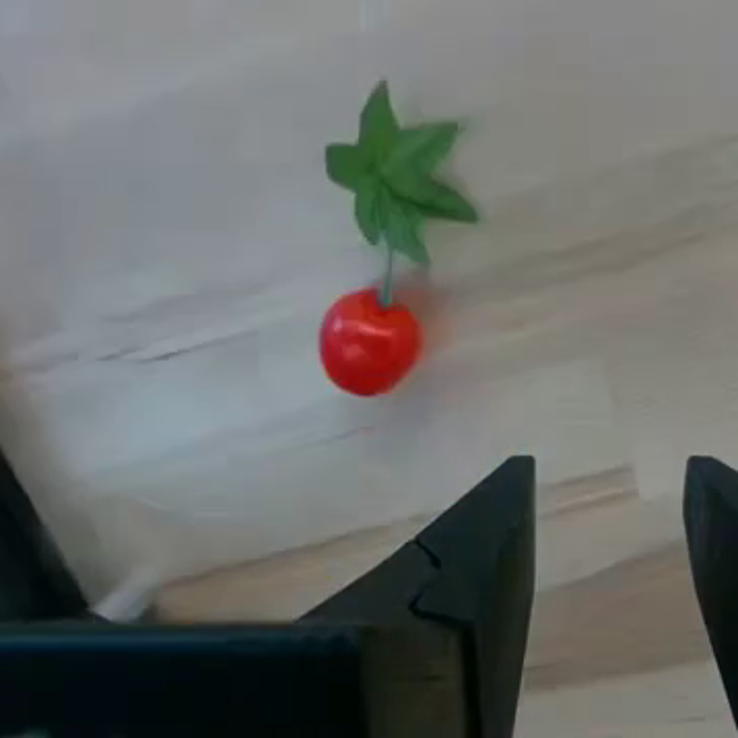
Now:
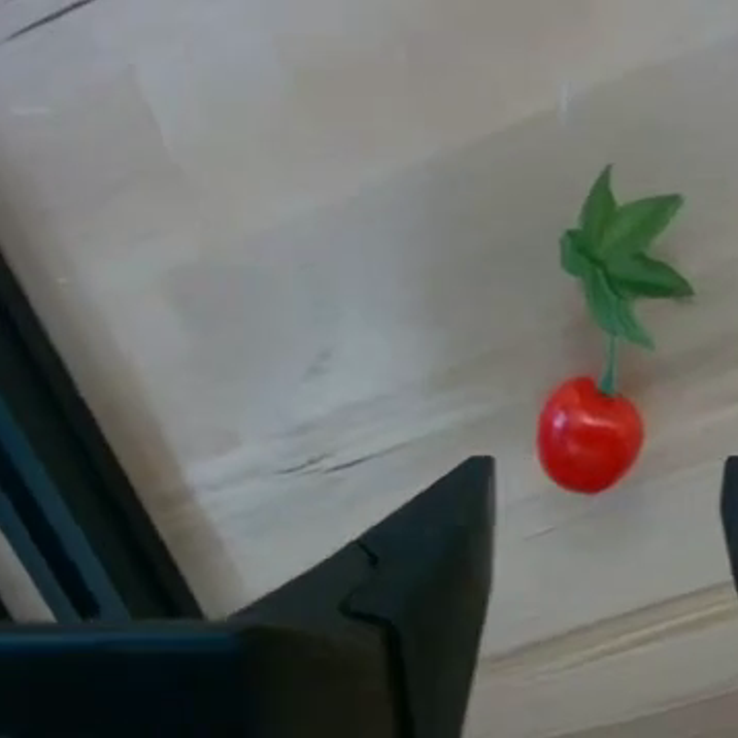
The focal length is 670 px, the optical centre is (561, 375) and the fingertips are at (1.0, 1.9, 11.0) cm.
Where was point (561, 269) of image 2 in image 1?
[332, 181]
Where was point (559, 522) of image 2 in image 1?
[354, 426]
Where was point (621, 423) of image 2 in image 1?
[397, 333]
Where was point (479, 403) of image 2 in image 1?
[281, 307]
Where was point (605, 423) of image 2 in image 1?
[381, 332]
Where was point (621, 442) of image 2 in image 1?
[396, 350]
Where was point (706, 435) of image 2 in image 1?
[488, 353]
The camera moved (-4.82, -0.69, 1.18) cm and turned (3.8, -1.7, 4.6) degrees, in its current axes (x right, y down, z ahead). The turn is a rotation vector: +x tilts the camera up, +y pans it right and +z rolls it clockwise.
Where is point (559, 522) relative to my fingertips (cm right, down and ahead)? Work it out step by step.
Match in image 1: (354, 426)
Lens distortion: small
With the camera's turn undone = (354, 426) rotated by (-3.8, 1.7, -4.6) degrees = (381, 486)
Disparity in x = 381 - 559 = -178 px
Pixels from centre = 381 - 561 = -180 px
Depth = (focal length · move right - pixels from centre · move ahead) / disparity = (670 · (-4.82) - (-180) · 1.18) / (-178) = (-3229.4 - (-212.4)) / (-178) = -3017 / (-178) = 16.9 cm
Right of the camera = (x - centre x) · depth / focal length = (559 - 561) · 16.9 / 670 = -0.1 cm
Down from the camera = (y - centre y) · depth / focal length = (522 - 375) · 16.9 / 670 = 3.7 cm
From the fingertips = (right, down, depth) - fingertips = (-0.1, 3.7, 16.9) - (1.0, 1.9, 11.0) = (-1.1, 1.8, 5.9) cm
Between the fingers? no
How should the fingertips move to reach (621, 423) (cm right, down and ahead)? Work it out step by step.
Match in image 1: (397, 333)
Lens distortion: small
With the camera's turn undone = (397, 333) rotated by (-3.8, 1.7, -4.6) degrees = (417, 390)
Disparity in x = 417 - 621 = -204 px
Pixels from centre = 417 - 561 = -144 px
Depth = (focal length · move right - pixels from centre · move ahead) / disparity = (670 · (-4.82) - (-144) · 1.18) / (-204) = (-3229.4 - (-169.92)) / (-204) = -3059.48 / (-204) = 15.0 cm
Right of the camera = (x - centre x) · depth / focal length = (621 - 561) · 15.0 / 670 = 1.3 cm
Down from the camera = (y - centre y) · depth / focal length = (423 - 375) · 15.0 / 670 = 1.1 cm
From the fingertips = (right, down, depth) - fingertips = (1.3, 1.1, 15.0) - (1.0, 1.9, 11.0) = (0.3, -0.8, 4.0) cm
Between the fingers? no
